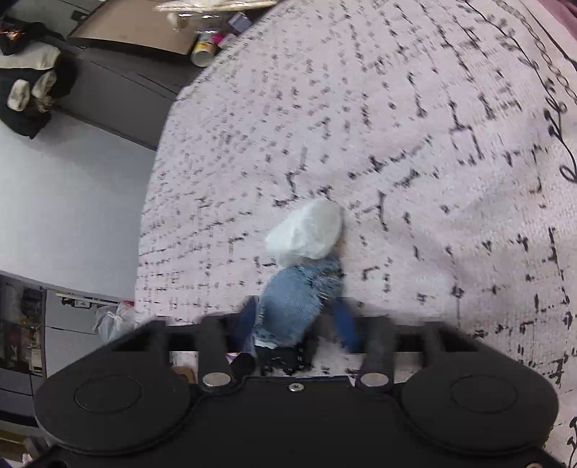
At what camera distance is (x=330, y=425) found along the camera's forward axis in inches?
1.70

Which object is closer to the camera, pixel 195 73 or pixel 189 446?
pixel 189 446

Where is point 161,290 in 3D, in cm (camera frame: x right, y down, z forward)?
(-21.2, 8.3, 38.0)

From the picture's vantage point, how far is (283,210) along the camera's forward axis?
0.22 meters

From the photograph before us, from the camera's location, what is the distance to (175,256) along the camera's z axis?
35.7 centimetres

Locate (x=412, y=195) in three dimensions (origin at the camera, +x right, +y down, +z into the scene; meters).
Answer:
(0.064, -0.023, 0.138)

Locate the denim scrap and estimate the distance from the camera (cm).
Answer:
(299, 300), 15.8 cm

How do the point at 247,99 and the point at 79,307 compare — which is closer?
the point at 247,99

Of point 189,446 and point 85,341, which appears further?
point 85,341

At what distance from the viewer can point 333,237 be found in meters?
0.17

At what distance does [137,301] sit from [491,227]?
520 mm

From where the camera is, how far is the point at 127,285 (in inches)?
48.07

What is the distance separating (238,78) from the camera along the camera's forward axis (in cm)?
36.1

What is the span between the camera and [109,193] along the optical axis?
4.006 feet

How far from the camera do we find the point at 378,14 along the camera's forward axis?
192mm

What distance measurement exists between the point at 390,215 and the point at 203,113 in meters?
0.39

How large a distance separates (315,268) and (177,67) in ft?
2.45

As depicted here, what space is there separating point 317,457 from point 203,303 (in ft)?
0.88
